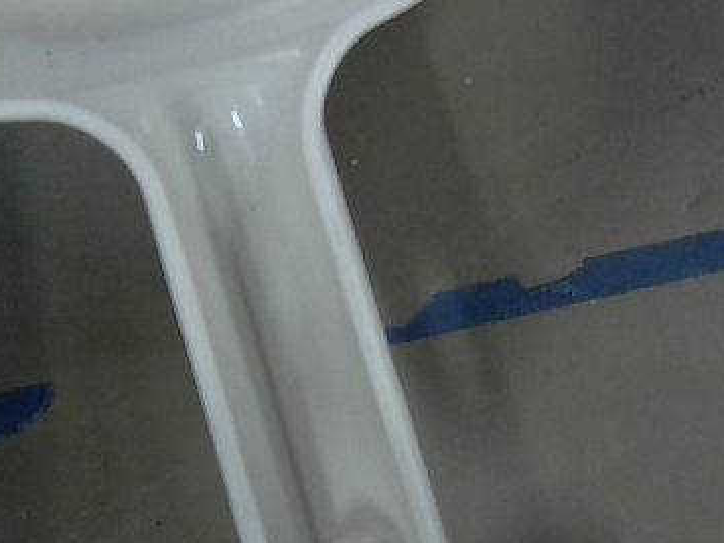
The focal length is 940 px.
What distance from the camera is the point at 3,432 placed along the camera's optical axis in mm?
216

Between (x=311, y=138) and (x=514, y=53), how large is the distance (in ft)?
0.28

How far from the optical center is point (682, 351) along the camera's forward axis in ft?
0.75

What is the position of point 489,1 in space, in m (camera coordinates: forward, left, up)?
(0.211, -0.029, 0.060)

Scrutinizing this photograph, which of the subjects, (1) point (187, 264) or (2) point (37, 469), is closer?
(1) point (187, 264)

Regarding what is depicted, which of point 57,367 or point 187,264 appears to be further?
point 57,367

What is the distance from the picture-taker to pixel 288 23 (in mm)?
199

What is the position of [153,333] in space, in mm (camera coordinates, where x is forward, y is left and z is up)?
(215, 48, -14)

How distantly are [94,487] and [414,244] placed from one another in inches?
3.69

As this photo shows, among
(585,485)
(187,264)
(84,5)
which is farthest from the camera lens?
(585,485)

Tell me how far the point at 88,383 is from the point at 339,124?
3.24 inches

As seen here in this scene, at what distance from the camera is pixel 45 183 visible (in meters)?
0.21

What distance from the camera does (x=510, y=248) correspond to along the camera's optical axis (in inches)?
8.66

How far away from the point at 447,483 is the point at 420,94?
0.09 m

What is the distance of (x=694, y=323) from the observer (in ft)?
0.74

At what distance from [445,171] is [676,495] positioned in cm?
10.1

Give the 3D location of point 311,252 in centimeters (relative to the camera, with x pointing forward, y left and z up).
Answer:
(14.9, 0.8, 0.3)

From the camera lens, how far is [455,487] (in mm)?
228

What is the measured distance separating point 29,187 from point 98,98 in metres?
0.07

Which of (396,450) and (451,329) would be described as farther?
(451,329)

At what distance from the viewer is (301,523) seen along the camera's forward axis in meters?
0.15

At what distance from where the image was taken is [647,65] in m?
0.22

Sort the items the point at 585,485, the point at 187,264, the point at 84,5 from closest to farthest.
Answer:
the point at 187,264 → the point at 84,5 → the point at 585,485
